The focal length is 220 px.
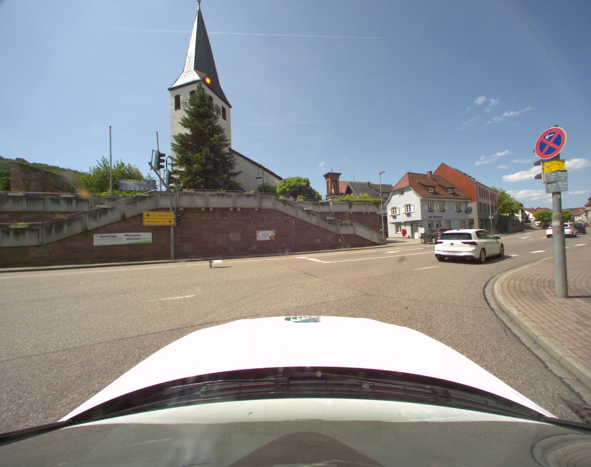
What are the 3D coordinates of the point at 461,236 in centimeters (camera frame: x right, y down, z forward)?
(673, 16, 921)

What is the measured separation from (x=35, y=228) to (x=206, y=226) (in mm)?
10262

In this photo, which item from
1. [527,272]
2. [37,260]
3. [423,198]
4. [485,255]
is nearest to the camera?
[527,272]

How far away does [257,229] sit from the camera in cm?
2005

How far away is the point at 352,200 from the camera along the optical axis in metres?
27.0

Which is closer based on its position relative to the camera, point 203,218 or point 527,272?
point 527,272

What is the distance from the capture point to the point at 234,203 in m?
18.8

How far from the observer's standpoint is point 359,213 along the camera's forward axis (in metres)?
27.6

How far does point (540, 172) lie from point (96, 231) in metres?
22.5

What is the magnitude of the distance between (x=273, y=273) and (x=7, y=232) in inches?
723

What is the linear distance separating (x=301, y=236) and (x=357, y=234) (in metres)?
6.46

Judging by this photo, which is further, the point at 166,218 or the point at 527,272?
the point at 166,218

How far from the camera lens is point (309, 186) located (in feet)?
93.1

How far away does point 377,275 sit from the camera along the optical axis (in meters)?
7.55

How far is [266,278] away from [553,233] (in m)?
30.3

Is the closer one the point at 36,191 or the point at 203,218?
the point at 203,218

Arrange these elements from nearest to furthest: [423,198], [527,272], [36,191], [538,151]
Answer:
[538,151] < [527,272] < [36,191] < [423,198]

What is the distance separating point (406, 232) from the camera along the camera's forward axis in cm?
3322

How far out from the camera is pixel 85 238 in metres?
15.5

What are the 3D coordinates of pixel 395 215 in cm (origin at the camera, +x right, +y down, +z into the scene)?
(1519, -257, 3503)

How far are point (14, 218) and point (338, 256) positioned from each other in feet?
76.8

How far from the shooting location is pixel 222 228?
18919mm

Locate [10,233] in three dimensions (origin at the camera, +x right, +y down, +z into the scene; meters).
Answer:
(-18.26, 0.08, 13.95)
